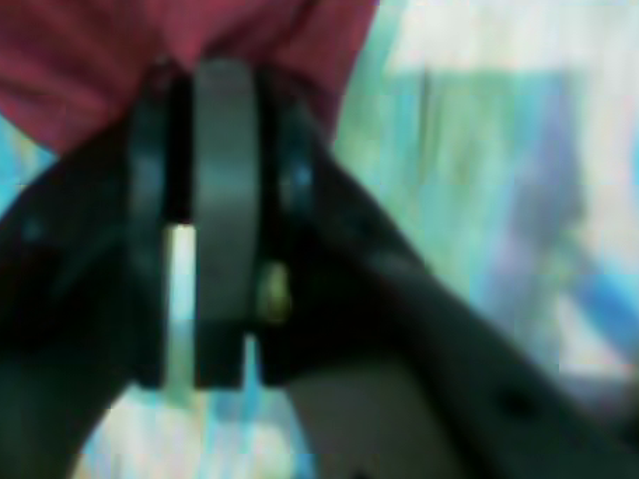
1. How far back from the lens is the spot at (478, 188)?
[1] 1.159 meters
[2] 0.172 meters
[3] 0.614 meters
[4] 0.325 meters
2
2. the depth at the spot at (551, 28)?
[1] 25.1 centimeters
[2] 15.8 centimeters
2
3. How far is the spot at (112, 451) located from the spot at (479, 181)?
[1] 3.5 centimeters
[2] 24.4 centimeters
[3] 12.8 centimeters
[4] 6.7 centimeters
3
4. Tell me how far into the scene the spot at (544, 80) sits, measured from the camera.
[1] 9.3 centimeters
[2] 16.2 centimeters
2
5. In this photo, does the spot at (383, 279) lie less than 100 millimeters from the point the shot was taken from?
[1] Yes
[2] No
1
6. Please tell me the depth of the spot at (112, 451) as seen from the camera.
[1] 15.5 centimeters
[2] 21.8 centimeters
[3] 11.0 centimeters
2
